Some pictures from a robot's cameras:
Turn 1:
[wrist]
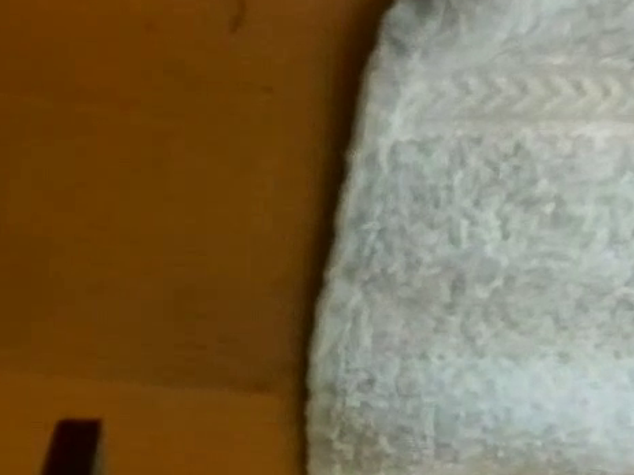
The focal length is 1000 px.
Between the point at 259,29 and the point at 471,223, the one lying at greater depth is the point at 471,223.
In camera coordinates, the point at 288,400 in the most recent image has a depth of 20.0 cm.
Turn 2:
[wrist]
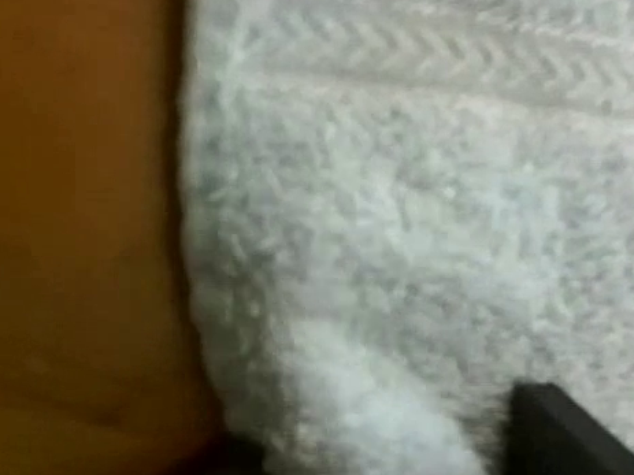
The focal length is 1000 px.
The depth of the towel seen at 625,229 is 16.6 cm.
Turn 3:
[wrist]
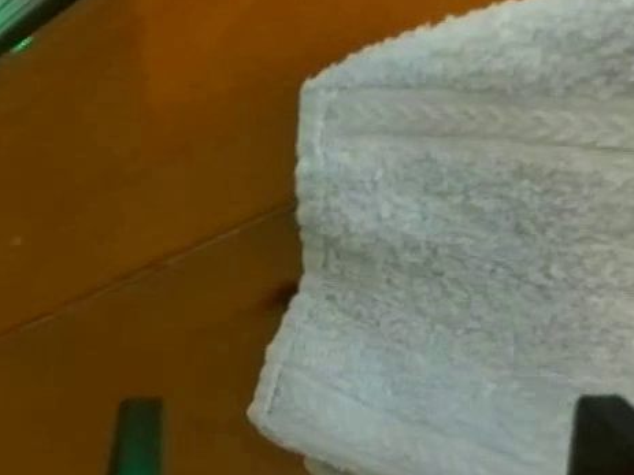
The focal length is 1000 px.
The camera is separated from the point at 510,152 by 23.1 cm.
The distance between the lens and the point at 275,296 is 30.0 cm.
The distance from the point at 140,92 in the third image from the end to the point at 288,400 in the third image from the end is 7.2 cm.
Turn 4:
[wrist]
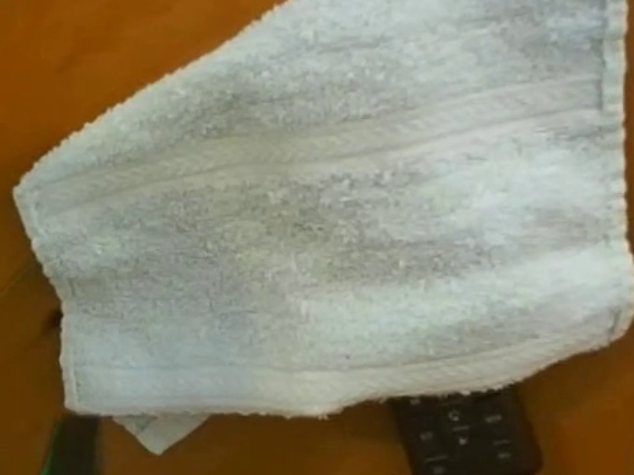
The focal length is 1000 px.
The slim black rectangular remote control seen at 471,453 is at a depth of 40.8 cm.
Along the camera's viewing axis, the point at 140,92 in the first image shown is 15.9 cm out.
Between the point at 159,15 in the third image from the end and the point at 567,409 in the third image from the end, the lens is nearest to the point at 159,15 in the third image from the end.
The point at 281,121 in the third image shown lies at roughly 28.8 cm from the camera.
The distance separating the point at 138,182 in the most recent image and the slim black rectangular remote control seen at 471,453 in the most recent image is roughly 17.2 cm.
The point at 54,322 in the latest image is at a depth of 41.9 cm.
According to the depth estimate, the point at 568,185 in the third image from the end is 16.1 cm from the camera.
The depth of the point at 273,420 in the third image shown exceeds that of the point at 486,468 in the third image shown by 4.4 cm.
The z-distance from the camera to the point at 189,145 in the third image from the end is 13.3 cm.
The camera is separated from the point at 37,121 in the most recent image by 38.7 cm.
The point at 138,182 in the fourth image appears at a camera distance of 36.2 cm.
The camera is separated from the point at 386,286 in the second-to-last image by 25.1 cm.
